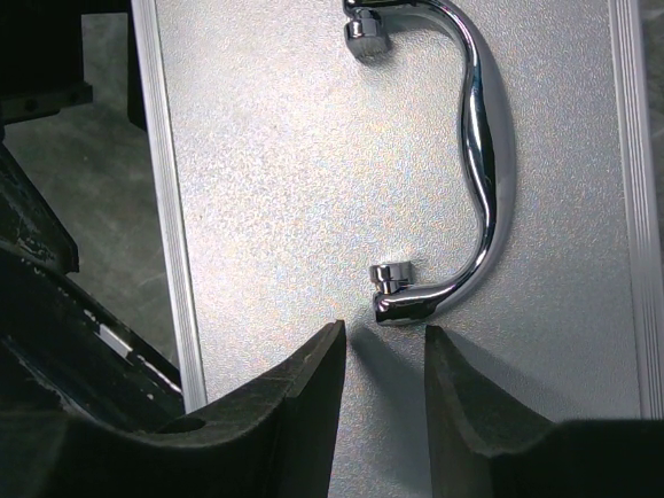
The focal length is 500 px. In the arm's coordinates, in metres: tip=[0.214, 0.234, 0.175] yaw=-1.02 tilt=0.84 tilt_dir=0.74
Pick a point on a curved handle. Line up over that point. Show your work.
Curved handle: pixel (407, 303)
Going straight down, the gripper lands at: (387, 332)
Offset right in the image ≈ 0.008 m
Offset up in the image ≈ 0.011 m
Image right, in the arm's axes = (cos(yaw), sin(yaw)) = (cos(-1.02), sin(-1.02)) = (0.523, -0.852)
Image up, in the arm's axes = (-sin(yaw), cos(yaw)) = (0.852, 0.523)
Move = offset right × image right + offset up × image up = 0.008 × (0.523, -0.852) + 0.011 × (0.852, 0.523) = (0.014, -0.001) m
New position = tip + move = (0.214, 0.234) + (0.014, -0.001) = (0.228, 0.233) m
Length of the move = √(0.014² + (-0.001)²) = 0.014 m
Lined up before moving (within 0.02 m)? 0.014 < 0.02, so yes
